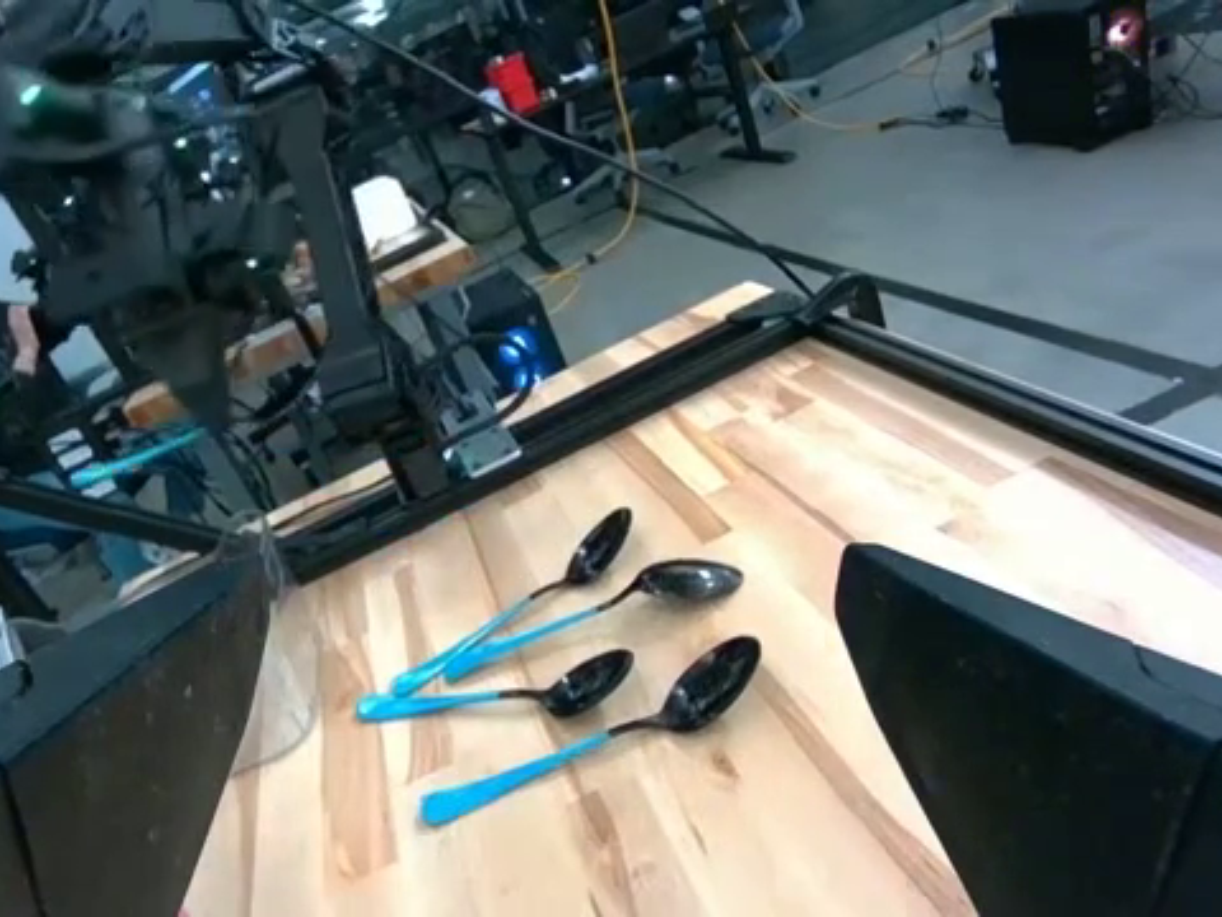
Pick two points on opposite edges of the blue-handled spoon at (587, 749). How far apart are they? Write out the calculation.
Actual size ~ 19.0 cm
Edges: (442, 824), (757, 662)
Size in the image = sqrt((757 - 442)**2 + (824 - 662)**2) = 354 px
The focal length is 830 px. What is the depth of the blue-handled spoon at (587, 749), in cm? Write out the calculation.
Depth = focal length * actual size / size in the image = 830 * 19.0 / 354 = 44.5 cm
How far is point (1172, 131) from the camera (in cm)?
297.2
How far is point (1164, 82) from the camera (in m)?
3.16
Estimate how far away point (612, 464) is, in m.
0.70
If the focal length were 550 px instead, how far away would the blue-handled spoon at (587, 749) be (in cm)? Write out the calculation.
Depth = focal length * actual size / size in the image = 550 * 19.0 / 354 = 29.5 cm
